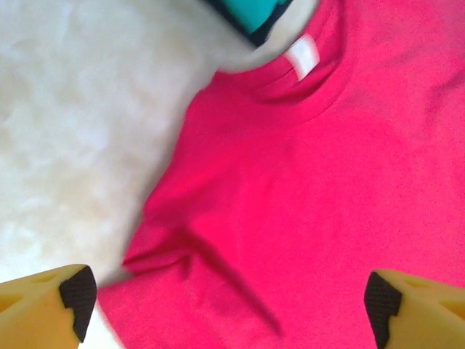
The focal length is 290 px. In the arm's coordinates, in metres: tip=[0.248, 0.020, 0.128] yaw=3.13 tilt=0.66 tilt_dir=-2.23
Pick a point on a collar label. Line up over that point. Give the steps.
Collar label: at (301, 57)
Where the gripper would land: (160, 234)
Gap right in the picture ≈ 0.121 m
Gap up in the picture ≈ 0.149 m
Picture right, in the arm's axes = (cos(yaw), sin(yaw)) = (cos(3.13), sin(3.13)) = (-1.000, 0.012)
Picture up, in the arm's axes = (-sin(yaw), cos(yaw)) = (-0.012, -1.000)
Move = gap right × picture right + gap up × picture up = 0.121 × (-1.000, 0.012) + 0.149 × (-0.012, -1.000) = (-0.123, -0.148) m
Goal = tip + move = (0.248, 0.020) + (-0.123, -0.148) = (0.125, -0.128) m
Distance to move = √((-0.123)² + (-0.148)²) = 0.192 m
Lined up to begin with (within 0.02 m)? 0.192 ≥ 0.02, so no
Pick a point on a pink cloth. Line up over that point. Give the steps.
Pink cloth: at (320, 182)
Where the gripper would land: (160, 234)
Gap right in the picture ≈ 0.138 m
Gap up in the picture ≈ 0.039 m
Picture right, in the arm's axes = (cos(yaw), sin(yaw)) = (cos(3.13), sin(3.13)) = (-1.000, 0.012)
Picture up, in the arm's axes = (-sin(yaw), cos(yaw)) = (-0.012, -1.000)
Move = gap right × picture right + gap up × picture up = 0.138 × (-1.000, 0.012) + 0.039 × (-0.012, -1.000) = (-0.138, -0.037) m
Goal = tip + move = (0.248, 0.020) + (-0.138, -0.037) = (0.110, -0.017) m
Distance to move = √((-0.138)² + (-0.037)²) = 0.143 m
Lined up to begin with (within 0.02 m)? 0.143 ≥ 0.02, so no
